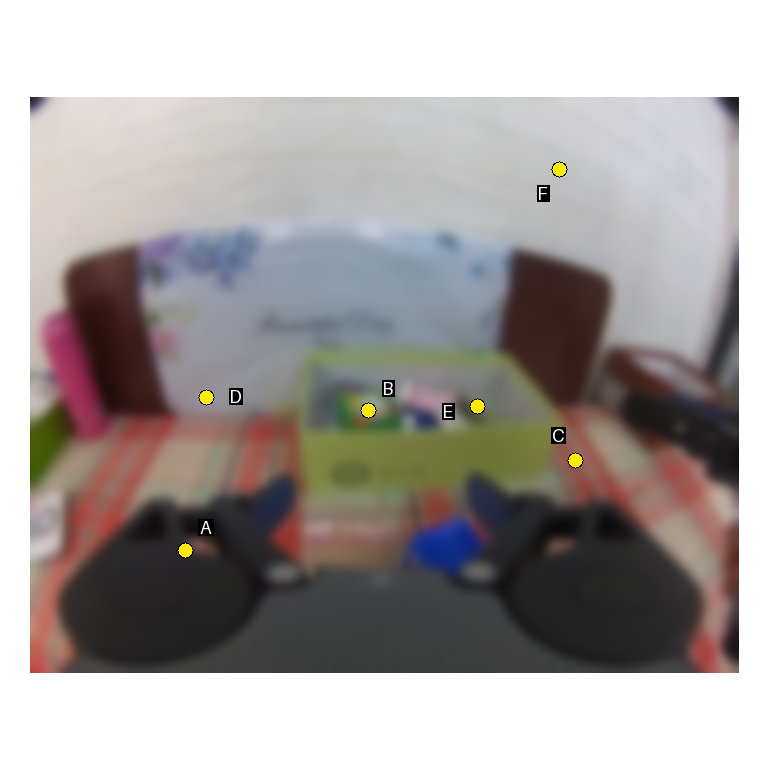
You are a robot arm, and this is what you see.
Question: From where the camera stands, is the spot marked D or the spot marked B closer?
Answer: The spot marked B.

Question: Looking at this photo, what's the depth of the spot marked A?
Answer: Approximately 2.4in.

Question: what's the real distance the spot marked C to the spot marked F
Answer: Approximately 16.3in.

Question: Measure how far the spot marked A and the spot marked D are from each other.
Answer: Approximately 16.4in.

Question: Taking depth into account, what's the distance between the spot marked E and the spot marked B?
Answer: Approximately 5.1in.

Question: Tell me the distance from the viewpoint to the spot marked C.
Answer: Approximately 15.4in.

